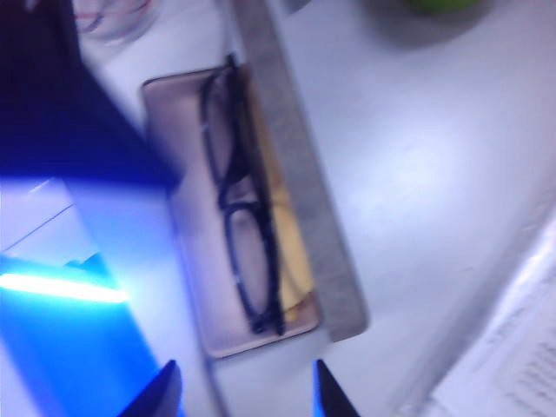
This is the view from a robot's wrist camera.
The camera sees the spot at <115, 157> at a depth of 0.139 m.
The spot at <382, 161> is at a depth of 0.228 m.
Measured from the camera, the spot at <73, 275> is 0.240 m away.
